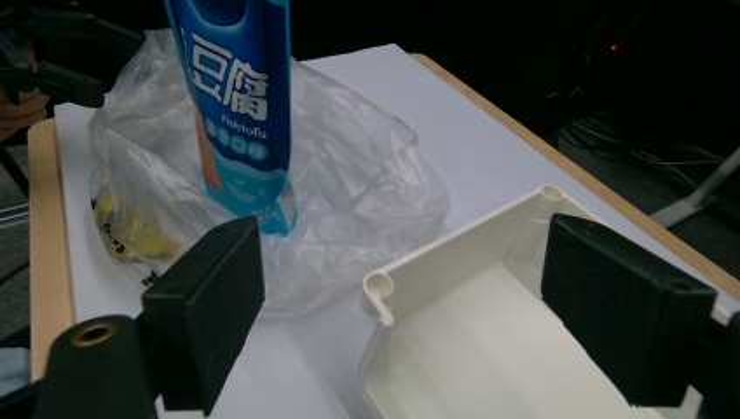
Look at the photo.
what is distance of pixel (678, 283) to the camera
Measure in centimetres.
6.4 centimetres

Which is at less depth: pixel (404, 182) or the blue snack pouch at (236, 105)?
The blue snack pouch at (236, 105)

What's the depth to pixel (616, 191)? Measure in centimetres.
153.7 centimetres

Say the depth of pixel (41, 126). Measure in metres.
0.443 metres

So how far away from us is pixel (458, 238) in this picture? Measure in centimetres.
26.5 centimetres

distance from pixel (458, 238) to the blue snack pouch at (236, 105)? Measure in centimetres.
17.7 centimetres

